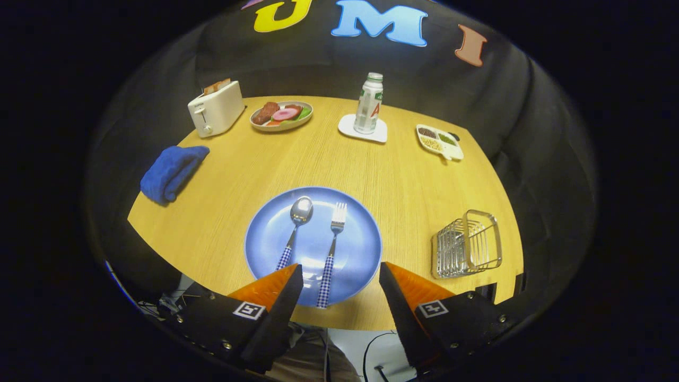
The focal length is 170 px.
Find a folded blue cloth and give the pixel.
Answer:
[172, 172]

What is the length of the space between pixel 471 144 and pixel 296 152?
2.188 ft

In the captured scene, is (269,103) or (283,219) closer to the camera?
(283,219)

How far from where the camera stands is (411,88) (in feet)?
1.739

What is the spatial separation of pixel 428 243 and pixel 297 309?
0.806 ft

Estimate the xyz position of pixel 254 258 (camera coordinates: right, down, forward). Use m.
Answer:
(-0.125, 0.097, 0.210)

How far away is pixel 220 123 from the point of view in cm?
39.1

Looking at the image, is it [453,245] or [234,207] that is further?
[234,207]

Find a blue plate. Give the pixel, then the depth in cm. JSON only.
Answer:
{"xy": [265, 239], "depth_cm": 24.2}

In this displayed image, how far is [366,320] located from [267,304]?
181 millimetres

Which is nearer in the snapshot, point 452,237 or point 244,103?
point 452,237

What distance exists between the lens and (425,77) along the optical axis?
1.530 ft

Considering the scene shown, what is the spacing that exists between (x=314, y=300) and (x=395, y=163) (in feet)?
1.199

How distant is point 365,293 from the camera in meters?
0.213

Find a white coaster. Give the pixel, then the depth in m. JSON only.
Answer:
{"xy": [347, 127], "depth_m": 0.466}

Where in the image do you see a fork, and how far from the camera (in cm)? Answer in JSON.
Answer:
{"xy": [333, 241], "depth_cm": 25.7}

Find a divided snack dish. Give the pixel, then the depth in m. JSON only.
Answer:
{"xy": [439, 141], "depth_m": 0.471}

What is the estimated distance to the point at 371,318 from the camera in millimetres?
186

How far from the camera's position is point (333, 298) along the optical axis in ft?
0.626

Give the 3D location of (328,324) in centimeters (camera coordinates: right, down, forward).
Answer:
(-2.0, 20.0, 17.6)

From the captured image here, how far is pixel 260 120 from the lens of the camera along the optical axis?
1.428 ft

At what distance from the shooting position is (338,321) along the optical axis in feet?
0.596

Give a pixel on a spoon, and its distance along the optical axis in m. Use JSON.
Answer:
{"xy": [297, 223], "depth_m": 0.269}
